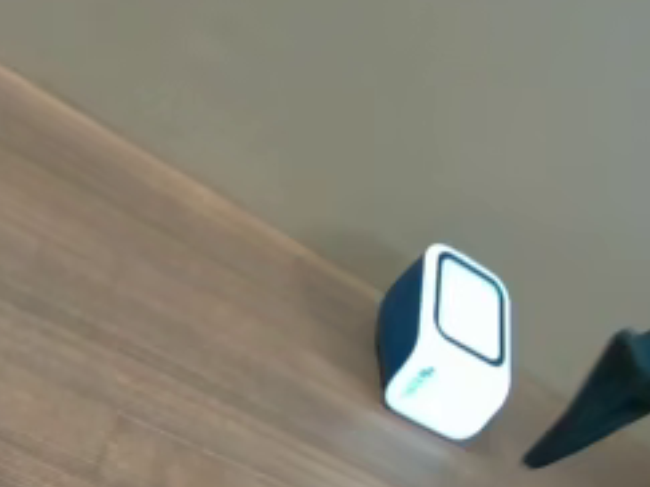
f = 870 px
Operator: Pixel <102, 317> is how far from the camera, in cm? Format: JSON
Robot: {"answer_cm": 51.5}
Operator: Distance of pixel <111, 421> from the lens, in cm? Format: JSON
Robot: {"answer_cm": 46.2}
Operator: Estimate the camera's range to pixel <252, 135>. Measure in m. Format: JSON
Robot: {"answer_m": 0.684}
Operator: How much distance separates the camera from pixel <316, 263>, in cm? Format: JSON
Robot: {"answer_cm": 72.7}
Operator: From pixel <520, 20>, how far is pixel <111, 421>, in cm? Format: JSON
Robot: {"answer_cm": 40.3}
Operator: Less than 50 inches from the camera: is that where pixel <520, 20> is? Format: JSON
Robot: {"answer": true}
